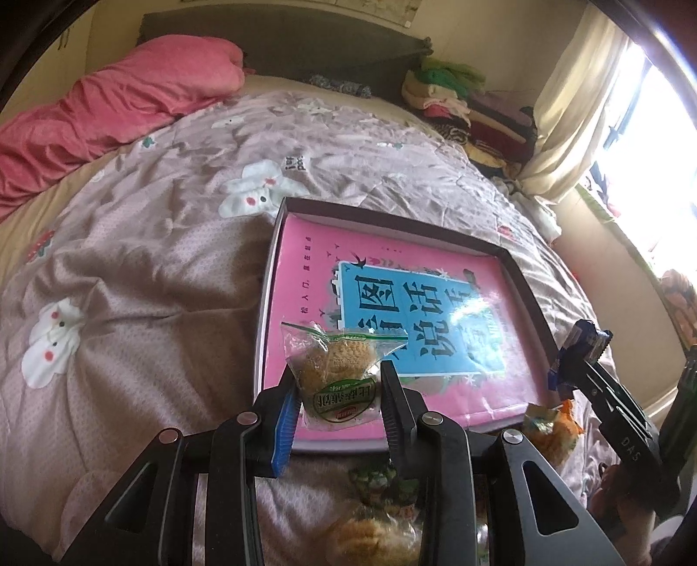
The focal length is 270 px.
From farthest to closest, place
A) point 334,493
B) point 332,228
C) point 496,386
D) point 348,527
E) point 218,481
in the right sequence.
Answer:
point 332,228 > point 496,386 > point 334,493 > point 348,527 > point 218,481

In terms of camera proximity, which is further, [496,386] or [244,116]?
[244,116]

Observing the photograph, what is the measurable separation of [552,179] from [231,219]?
5.937ft

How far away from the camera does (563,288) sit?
391mm

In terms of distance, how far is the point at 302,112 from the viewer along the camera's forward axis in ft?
1.962

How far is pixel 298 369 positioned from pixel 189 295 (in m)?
0.126

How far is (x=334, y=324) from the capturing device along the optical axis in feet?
0.697

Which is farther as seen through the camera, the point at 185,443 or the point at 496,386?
the point at 496,386

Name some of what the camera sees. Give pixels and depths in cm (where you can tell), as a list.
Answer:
- glossy box (462,311): 26.0 cm
- window (649,144)

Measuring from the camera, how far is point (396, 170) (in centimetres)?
49.4

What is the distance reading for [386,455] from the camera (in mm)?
136

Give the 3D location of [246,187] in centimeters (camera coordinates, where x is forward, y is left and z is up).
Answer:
(28.2, 11.3, 12.9)

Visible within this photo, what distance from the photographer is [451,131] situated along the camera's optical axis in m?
1.253

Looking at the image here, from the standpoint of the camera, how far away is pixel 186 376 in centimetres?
15.1

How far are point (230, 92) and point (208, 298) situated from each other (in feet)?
2.571

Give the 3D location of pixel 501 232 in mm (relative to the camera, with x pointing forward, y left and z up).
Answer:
(445, -305, 128)

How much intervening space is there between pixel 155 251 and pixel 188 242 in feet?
0.097

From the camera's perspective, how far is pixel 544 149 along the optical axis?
1.162 metres
